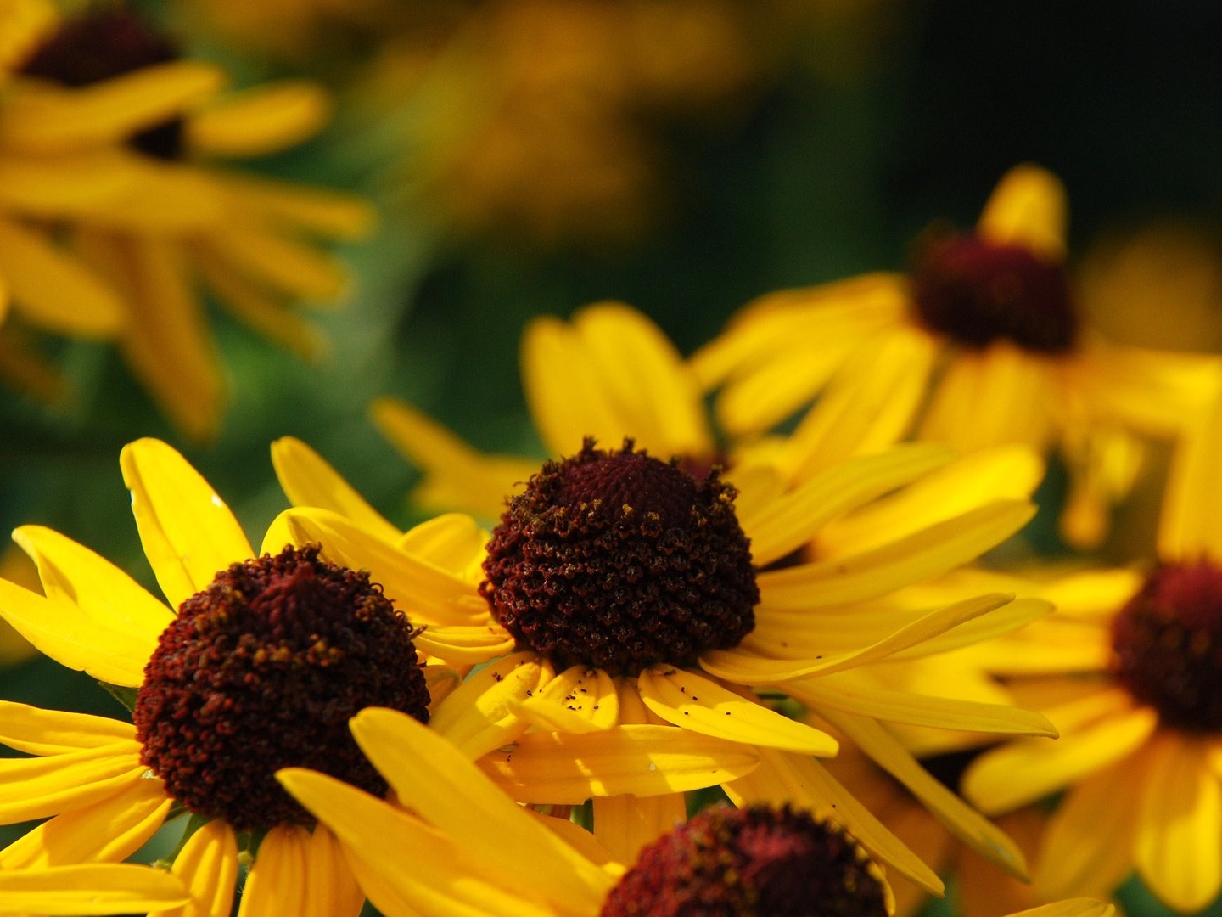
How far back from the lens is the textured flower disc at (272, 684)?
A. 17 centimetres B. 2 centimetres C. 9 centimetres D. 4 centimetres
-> A.
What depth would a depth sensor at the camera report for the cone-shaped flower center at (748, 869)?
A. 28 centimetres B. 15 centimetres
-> B.
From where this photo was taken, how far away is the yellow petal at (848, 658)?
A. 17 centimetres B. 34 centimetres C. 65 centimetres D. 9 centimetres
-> A.
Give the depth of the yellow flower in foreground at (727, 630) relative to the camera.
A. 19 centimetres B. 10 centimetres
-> A.
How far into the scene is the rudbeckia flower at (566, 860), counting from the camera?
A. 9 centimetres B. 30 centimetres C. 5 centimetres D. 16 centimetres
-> D.
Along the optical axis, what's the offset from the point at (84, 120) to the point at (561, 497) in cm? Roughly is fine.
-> -6 centimetres
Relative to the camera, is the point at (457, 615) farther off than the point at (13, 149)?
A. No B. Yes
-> A.
